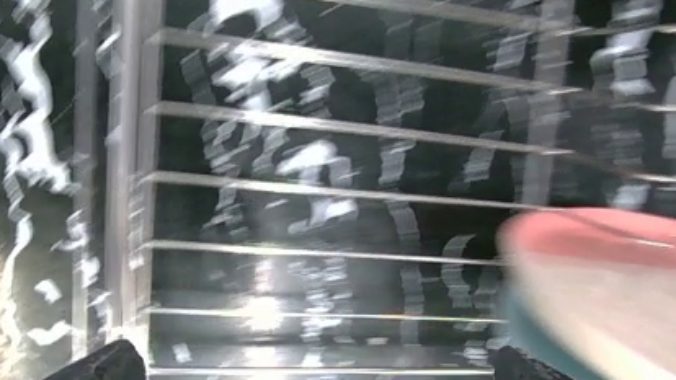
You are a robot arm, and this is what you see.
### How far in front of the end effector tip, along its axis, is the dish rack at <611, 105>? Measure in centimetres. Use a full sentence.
Measured along the approach axis, the fingertips are short of the dish rack at <611, 105> by 22.8 cm.

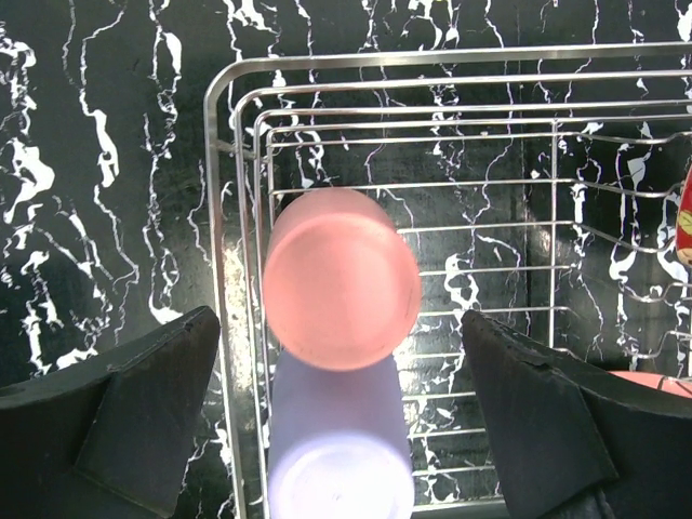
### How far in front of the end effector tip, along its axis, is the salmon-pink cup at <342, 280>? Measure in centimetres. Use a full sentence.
Measured along the approach axis, the fingertips are short of the salmon-pink cup at <342, 280> by 1.4 cm.

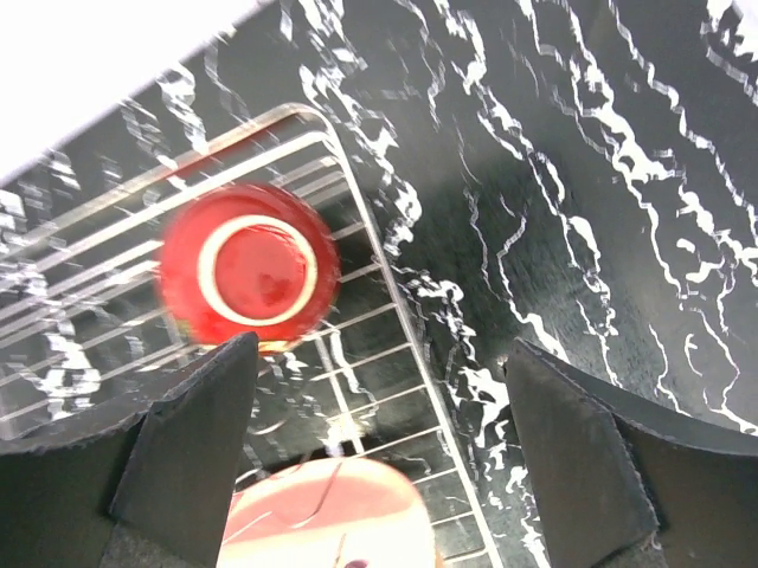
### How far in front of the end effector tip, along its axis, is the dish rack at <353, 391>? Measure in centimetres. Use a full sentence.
Measured along the approach axis, the fingertips are short of the dish rack at <353, 391> by 8.8 cm.

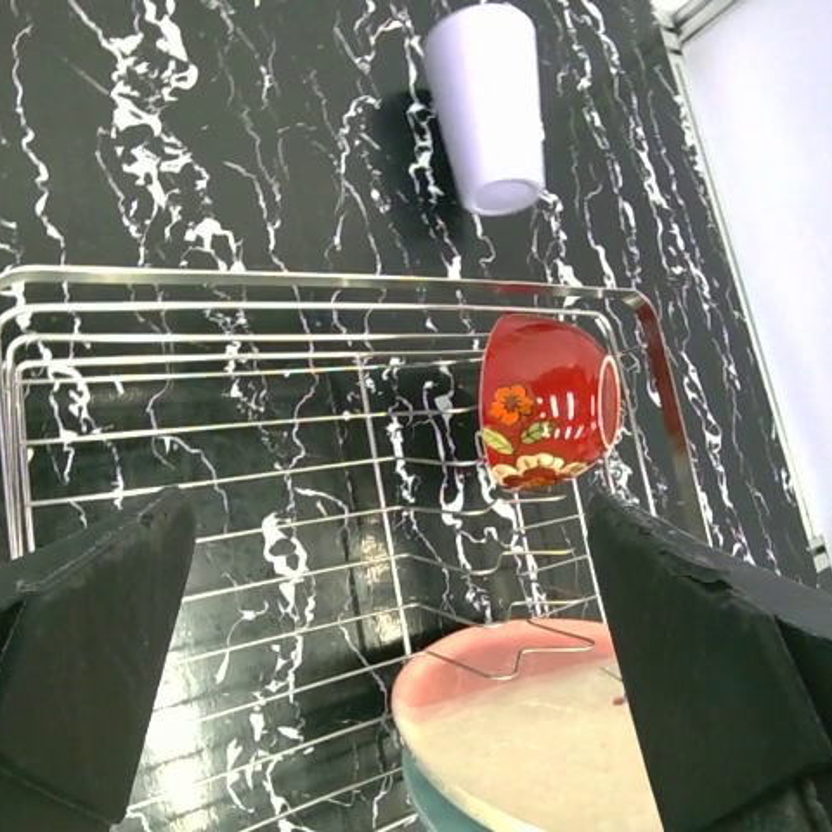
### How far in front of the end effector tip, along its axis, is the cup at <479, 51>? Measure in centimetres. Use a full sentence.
Measured along the approach axis, the fingertips are short of the cup at <479, 51> by 42.3 cm.

